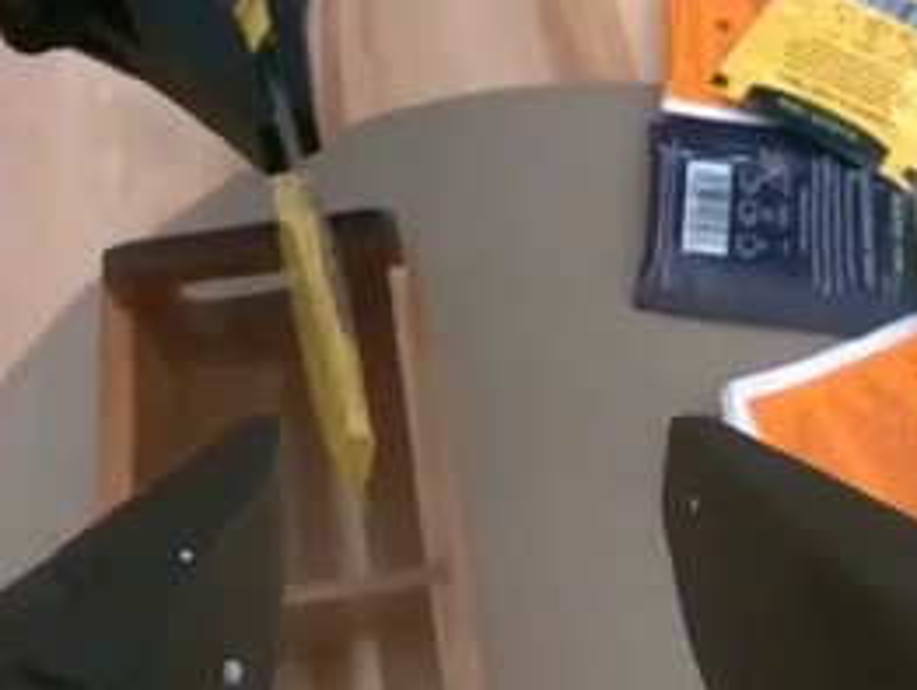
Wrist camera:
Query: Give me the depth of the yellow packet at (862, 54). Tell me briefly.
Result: 340 millimetres.
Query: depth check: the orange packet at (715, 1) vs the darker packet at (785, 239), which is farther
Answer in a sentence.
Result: The orange packet is more distant.
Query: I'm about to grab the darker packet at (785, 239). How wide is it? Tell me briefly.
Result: The darker packet at (785, 239): about 73 millimetres.
